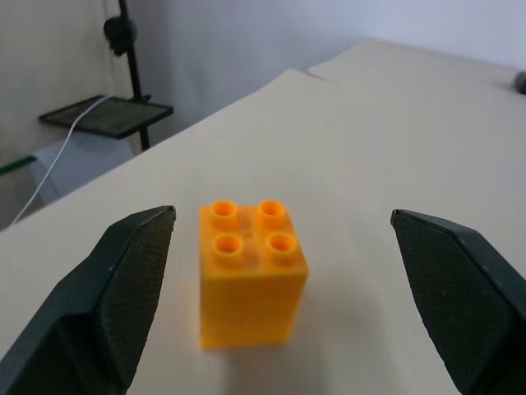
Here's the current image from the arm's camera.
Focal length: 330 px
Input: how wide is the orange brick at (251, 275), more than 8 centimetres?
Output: No.
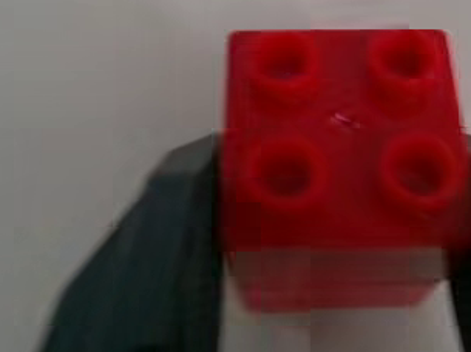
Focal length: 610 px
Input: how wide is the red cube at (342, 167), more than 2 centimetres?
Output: Yes.
